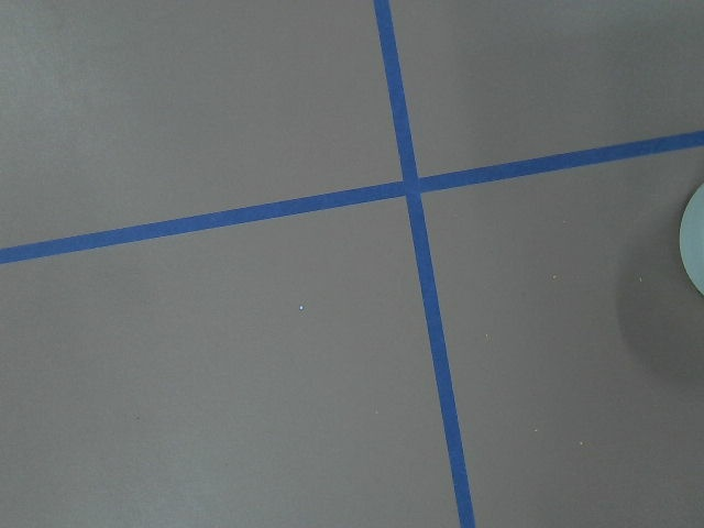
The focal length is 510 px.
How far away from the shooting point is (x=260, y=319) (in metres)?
0.346

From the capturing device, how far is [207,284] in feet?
1.134

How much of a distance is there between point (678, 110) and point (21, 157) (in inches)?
17.34

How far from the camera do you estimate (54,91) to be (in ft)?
1.117

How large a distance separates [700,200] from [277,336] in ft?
0.968

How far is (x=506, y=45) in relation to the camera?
337 mm

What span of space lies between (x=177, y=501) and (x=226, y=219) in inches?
7.77

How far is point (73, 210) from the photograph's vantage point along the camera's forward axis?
34.4 centimetres

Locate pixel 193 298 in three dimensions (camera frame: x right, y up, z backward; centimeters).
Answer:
(-10.8, -2.2, -34.6)

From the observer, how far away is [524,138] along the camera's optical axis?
0.339 m

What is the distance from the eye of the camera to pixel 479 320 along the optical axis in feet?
1.133

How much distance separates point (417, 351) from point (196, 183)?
187 millimetres

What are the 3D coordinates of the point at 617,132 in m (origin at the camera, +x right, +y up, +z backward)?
(0.176, 0.089, -0.339)

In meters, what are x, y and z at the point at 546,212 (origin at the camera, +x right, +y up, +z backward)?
(0.130, 0.036, -0.342)

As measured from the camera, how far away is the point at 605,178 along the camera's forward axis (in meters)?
0.340

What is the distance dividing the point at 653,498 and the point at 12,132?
19.80 inches

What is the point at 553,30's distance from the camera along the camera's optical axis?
1.102ft

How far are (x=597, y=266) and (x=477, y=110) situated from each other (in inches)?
5.20
